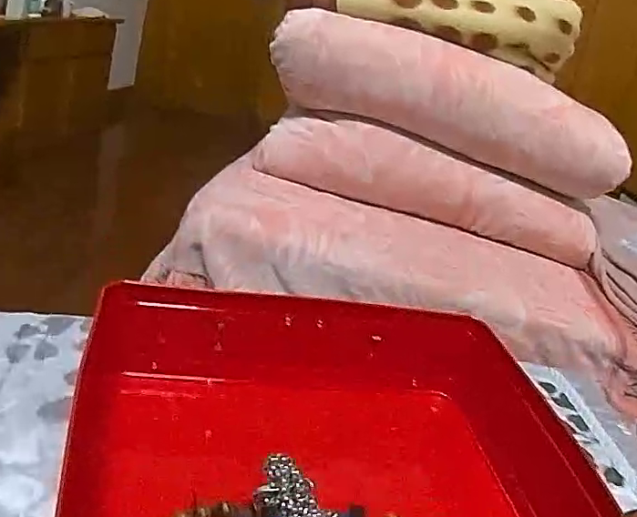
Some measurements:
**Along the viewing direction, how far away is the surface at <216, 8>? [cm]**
354.8cm

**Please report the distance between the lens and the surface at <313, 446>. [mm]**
318mm

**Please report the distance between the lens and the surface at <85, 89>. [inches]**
95.7in

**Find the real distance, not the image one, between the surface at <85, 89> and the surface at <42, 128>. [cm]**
39.7cm

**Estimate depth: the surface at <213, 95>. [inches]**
147.7in

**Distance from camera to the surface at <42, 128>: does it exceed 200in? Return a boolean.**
false

